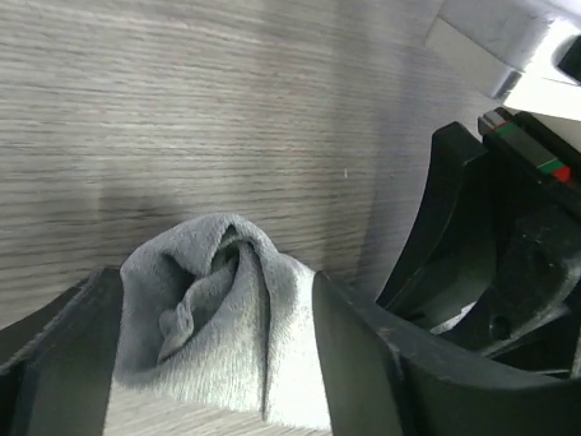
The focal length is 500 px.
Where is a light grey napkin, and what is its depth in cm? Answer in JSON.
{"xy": [217, 307], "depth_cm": 15.8}
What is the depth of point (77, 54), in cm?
14.8
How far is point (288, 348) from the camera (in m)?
0.16
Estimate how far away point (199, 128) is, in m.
0.18
